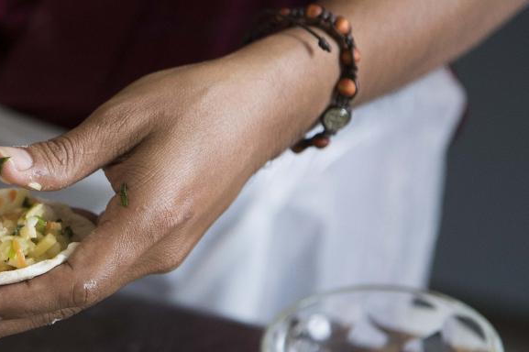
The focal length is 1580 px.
I'm about to grab the beaded bracelet located at [347, 62]. How wide is it? No need to be exact.
=> Probably around 5 centimetres.
Where along the depth axis is the beaded bracelet located at [347, 62], counting from the camera? No need to be exact.
=> Somewhere near 68 centimetres.
